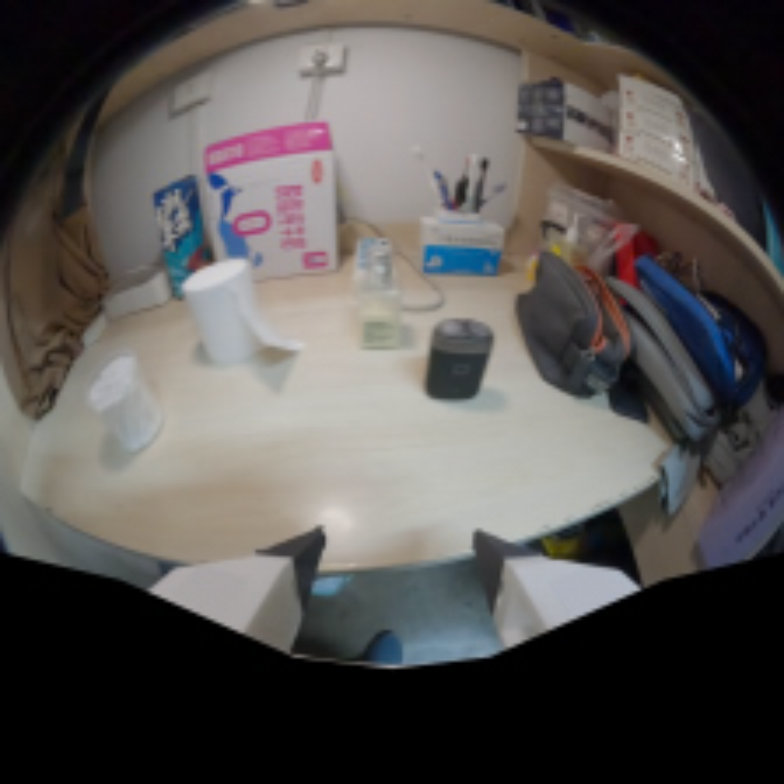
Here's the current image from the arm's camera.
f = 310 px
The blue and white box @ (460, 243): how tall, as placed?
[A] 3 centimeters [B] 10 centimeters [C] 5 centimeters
[B]
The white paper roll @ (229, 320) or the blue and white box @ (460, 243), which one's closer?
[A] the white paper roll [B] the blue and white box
[A]
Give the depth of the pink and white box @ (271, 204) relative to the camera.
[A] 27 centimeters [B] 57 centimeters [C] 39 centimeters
[C]
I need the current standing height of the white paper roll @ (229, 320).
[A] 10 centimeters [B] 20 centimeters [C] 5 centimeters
[A]
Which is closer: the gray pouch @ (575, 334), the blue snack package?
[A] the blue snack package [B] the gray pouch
[B]
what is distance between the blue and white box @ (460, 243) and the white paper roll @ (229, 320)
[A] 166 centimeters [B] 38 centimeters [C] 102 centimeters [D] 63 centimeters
[B]
